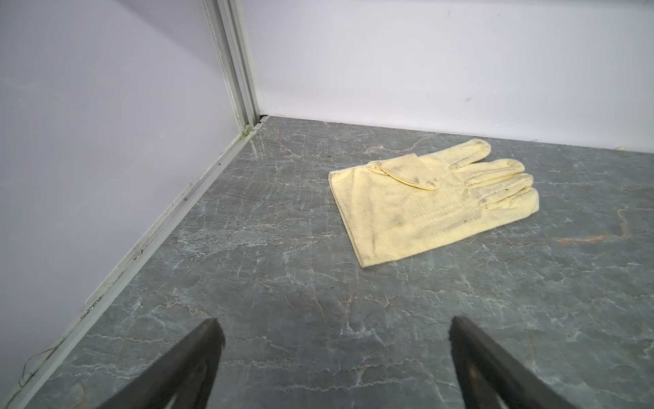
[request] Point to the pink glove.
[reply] I can't find the pink glove in this picture.
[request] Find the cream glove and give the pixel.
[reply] (431, 201)
